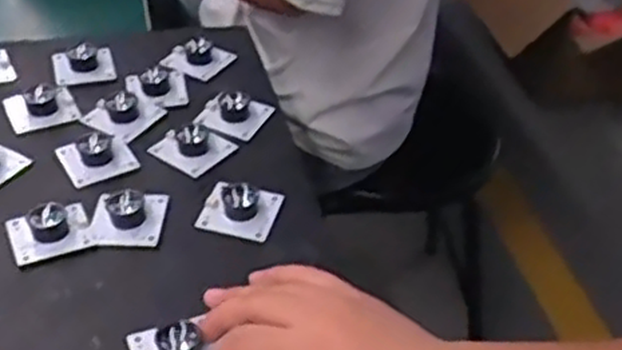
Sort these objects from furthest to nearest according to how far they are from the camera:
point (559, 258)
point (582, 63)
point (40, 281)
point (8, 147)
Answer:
point (582, 63), point (559, 258), point (8, 147), point (40, 281)

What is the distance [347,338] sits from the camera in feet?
1.20

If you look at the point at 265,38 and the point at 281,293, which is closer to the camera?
the point at 281,293

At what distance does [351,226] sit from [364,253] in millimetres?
88

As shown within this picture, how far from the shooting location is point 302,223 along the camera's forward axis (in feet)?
1.65

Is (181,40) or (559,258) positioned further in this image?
(559,258)

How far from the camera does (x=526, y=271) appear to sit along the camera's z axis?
143.0 centimetres

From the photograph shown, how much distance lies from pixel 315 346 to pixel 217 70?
32.0 centimetres

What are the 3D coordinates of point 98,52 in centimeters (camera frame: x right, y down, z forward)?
(-16.3, -9.4, 61.9)

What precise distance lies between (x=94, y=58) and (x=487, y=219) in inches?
33.93

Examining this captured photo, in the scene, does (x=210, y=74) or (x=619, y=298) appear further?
(x=619, y=298)

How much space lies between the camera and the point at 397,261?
1.41 meters

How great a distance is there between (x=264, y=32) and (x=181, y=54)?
285mm

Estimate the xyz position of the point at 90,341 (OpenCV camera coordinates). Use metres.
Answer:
(-0.115, 0.087, 0.412)

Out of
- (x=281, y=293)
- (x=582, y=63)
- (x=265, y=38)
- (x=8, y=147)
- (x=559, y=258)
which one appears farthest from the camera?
(x=582, y=63)

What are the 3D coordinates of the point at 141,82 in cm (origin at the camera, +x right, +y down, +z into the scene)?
(-12.3, -6.7, 58.3)

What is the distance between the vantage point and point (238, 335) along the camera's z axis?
1.214ft

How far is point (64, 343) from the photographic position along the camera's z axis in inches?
16.11

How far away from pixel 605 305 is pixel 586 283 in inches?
2.32

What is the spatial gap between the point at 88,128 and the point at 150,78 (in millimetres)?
62

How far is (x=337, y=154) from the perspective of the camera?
930mm

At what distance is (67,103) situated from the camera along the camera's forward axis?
0.57m

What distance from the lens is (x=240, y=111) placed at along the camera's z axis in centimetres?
56.4
